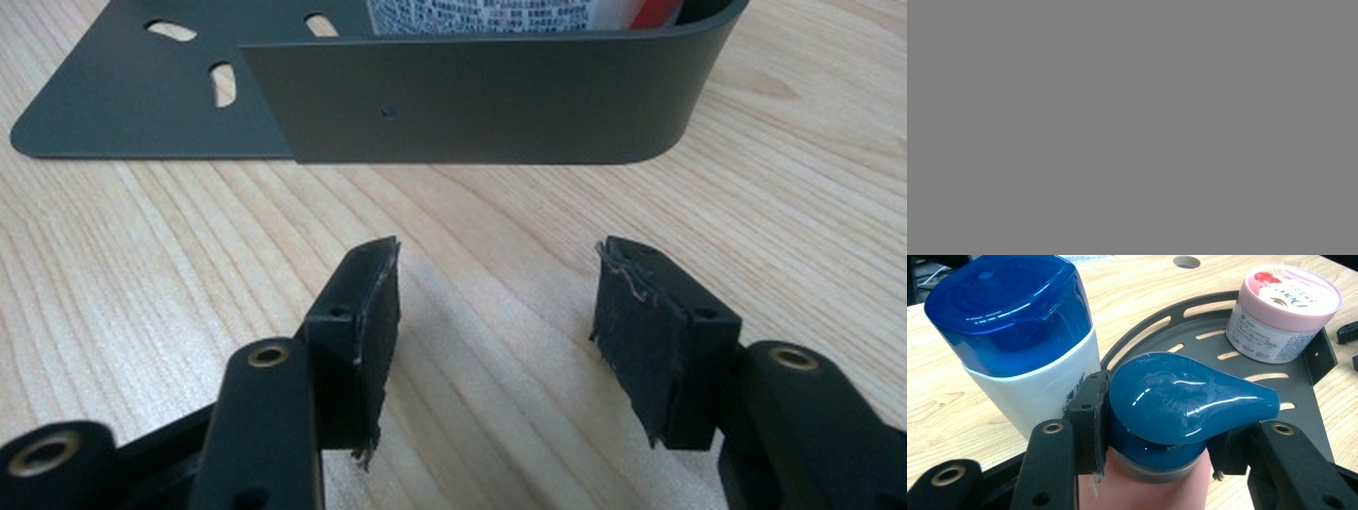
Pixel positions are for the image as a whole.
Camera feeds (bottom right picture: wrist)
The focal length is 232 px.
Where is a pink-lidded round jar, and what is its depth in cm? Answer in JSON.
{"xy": [1285, 308], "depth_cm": 21.9}
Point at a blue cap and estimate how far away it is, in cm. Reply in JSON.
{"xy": [1014, 324], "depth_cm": 6.0}
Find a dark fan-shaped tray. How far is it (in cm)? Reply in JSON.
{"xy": [1290, 388], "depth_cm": 25.0}
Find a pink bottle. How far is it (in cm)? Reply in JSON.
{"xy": [1184, 399], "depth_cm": 6.9}
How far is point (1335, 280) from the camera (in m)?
0.392
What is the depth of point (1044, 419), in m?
0.081
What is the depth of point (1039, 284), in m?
0.065
